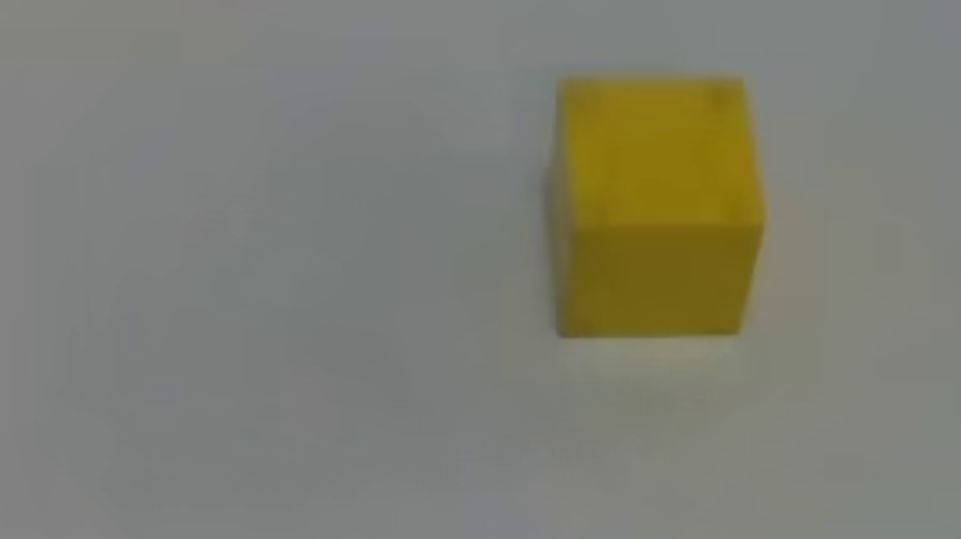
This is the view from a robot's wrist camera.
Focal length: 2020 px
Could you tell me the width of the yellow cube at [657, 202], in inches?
1.7 inches wide.
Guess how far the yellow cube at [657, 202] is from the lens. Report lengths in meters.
Approximately 0.412 meters.
